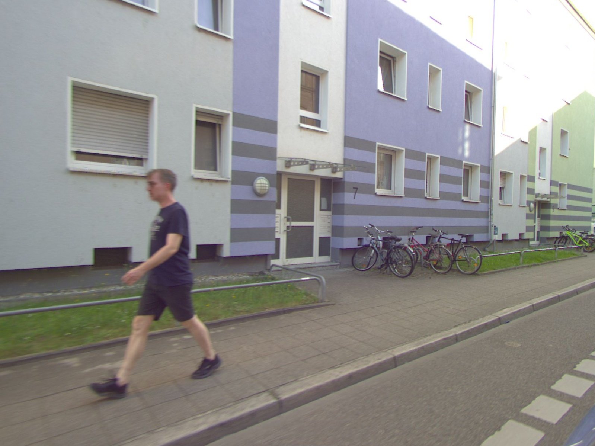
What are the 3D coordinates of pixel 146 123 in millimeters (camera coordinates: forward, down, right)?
(6753, -1730, -2706)

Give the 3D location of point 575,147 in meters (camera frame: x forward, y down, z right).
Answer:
(19.72, -3.98, 15.30)

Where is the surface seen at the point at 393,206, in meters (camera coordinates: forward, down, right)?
(10.51, -0.45, 2.76)

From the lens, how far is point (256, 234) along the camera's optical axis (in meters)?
7.85

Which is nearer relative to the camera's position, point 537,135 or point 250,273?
point 250,273

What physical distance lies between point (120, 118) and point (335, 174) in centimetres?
489

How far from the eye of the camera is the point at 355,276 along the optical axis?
8085 mm

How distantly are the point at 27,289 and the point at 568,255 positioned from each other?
1606 cm

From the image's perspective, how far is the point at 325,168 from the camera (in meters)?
9.03

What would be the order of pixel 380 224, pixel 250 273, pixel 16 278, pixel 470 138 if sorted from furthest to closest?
pixel 470 138 > pixel 380 224 > pixel 250 273 > pixel 16 278

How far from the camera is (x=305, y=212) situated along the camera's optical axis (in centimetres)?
913

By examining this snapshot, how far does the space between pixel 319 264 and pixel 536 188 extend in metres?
13.2

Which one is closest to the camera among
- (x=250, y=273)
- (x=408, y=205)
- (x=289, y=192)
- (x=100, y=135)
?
(x=100, y=135)

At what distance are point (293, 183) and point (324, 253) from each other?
2027mm

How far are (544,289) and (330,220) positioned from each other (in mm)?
4981

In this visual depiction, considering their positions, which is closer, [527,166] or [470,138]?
[470,138]

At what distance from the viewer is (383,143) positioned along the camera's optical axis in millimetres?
10229

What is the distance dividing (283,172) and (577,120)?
19721mm

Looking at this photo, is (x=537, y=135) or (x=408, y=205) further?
(x=537, y=135)

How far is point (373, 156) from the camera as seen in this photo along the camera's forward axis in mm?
9911

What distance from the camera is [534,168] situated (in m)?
16.4

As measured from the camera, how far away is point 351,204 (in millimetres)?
9488

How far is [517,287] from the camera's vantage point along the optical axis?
7554 mm
